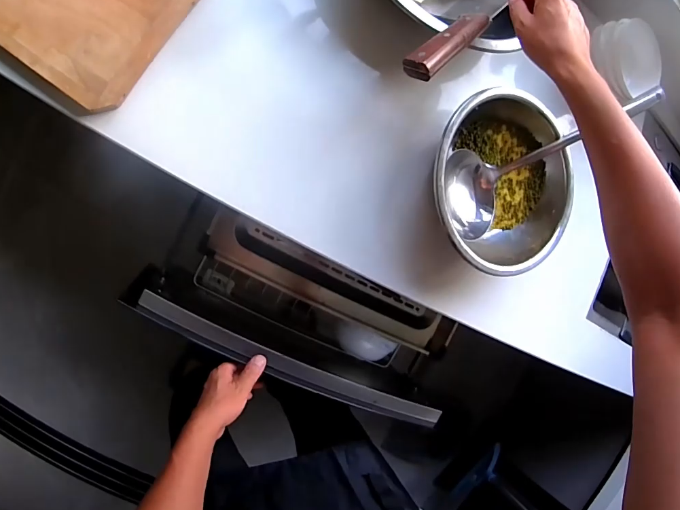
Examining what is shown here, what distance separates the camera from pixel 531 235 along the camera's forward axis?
517 mm

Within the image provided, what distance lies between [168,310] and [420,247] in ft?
1.14

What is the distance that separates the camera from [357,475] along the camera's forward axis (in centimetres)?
62.6

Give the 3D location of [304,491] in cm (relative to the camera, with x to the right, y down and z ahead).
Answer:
(-4.6, 38.1, 59.0)

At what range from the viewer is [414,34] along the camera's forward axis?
48.3cm

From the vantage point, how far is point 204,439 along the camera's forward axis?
18.01 inches

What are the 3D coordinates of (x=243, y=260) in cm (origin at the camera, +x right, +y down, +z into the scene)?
(-14.8, 1.1, 63.8)

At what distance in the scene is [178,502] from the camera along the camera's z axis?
0.37m

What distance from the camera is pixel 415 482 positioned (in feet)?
4.65

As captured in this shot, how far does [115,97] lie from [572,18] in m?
0.48

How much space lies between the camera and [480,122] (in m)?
0.51

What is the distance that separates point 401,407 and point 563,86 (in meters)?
0.56

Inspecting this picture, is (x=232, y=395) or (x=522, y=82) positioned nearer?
(x=232, y=395)

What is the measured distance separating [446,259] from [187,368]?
0.80 metres

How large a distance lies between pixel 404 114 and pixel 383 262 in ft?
0.60

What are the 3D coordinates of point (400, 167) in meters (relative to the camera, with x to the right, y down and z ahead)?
(0.074, -0.104, 0.498)

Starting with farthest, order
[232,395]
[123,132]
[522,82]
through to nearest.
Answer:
[522,82] → [232,395] → [123,132]

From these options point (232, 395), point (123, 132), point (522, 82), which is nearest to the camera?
point (123, 132)

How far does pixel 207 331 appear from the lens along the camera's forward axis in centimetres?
56.5

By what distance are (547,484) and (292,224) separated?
3.725 feet

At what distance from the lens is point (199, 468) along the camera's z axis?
1.423ft
